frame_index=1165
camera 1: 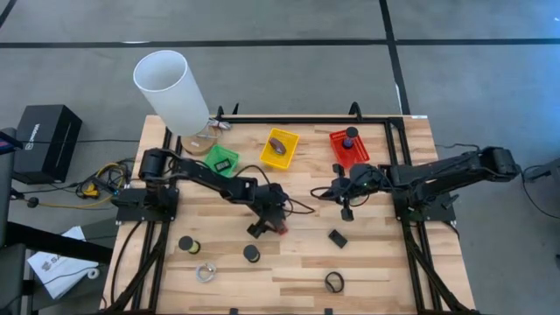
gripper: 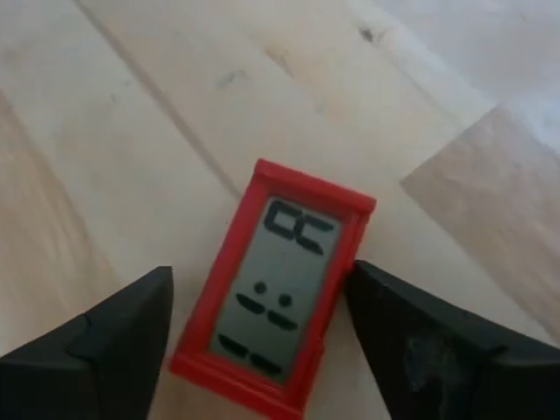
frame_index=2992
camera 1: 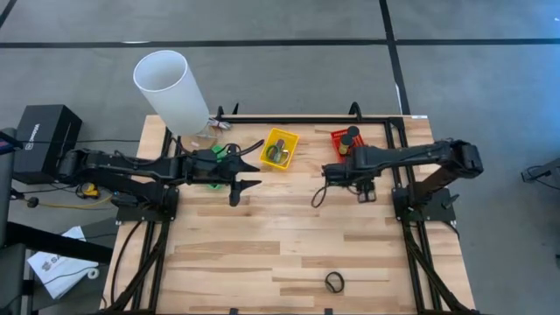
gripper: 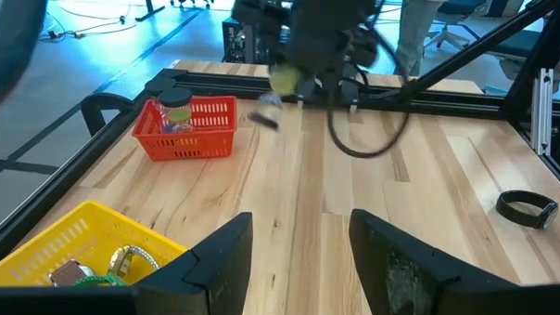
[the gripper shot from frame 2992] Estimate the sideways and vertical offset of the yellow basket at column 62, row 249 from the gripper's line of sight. Slide 24.0 centimetres to the left and 13.2 centimetres down.
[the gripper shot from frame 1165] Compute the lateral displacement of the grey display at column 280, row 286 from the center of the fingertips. Maybe 0.3 centimetres to the right.
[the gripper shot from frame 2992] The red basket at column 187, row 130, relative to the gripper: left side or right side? Hmm, left.
